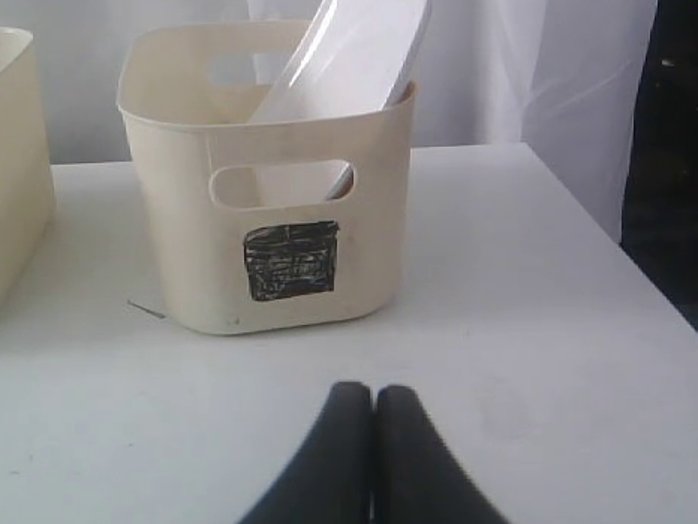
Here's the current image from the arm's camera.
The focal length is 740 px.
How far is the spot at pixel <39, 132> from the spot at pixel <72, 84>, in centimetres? Approx. 19.9 cm
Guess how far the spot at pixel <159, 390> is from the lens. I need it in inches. Approx. 16.8 in
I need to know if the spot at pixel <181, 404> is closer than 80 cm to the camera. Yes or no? Yes
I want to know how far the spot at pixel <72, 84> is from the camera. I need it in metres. Approx. 0.746 m
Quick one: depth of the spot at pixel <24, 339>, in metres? Approx. 0.478 m
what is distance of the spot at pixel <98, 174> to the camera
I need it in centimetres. Approx. 72.2 cm
